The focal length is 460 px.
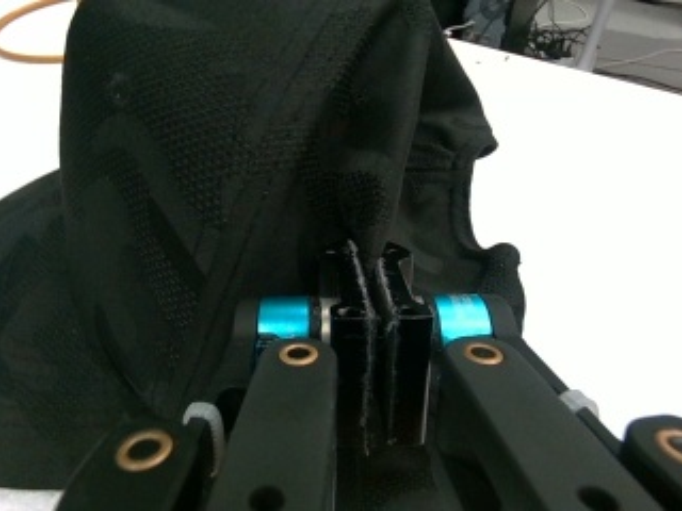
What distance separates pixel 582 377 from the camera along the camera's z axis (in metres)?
0.162

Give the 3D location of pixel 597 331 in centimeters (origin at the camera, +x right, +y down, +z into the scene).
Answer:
(9.4, 2.8, 17.5)

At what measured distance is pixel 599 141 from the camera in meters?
0.262

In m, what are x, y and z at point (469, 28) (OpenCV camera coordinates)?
(0.420, -0.744, 1.536)

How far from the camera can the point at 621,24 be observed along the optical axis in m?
2.087

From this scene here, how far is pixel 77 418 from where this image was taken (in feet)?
0.449

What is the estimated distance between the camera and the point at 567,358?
0.167 metres

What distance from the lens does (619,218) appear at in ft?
0.717

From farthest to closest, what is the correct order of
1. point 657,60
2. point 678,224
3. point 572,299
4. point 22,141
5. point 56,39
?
point 657,60, point 56,39, point 22,141, point 678,224, point 572,299

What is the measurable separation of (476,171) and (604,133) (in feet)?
0.283

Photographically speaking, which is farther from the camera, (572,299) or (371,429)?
(572,299)

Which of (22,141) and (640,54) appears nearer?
(22,141)

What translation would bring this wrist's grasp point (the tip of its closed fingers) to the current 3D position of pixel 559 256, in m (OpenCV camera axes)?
(0.090, -0.006, 0.088)

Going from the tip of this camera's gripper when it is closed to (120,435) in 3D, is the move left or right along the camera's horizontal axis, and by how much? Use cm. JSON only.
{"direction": "left", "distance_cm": 2.9}

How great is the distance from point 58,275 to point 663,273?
0.245 metres

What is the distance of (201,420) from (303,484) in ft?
0.063

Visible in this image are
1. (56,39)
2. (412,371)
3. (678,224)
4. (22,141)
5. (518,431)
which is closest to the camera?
(518,431)

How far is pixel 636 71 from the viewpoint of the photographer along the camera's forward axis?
177.1cm

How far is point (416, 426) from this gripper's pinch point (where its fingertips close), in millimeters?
39

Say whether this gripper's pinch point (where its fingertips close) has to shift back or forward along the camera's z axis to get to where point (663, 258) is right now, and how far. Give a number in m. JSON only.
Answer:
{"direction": "forward", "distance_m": 0.088}

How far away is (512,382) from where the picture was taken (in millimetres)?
66

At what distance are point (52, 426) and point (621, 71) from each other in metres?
2.118

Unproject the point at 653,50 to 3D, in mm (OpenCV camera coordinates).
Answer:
(1233, -816, 1897)

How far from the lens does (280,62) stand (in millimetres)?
86

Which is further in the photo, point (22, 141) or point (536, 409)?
point (22, 141)

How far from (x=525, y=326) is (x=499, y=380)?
0.390 feet

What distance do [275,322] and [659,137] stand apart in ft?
0.895
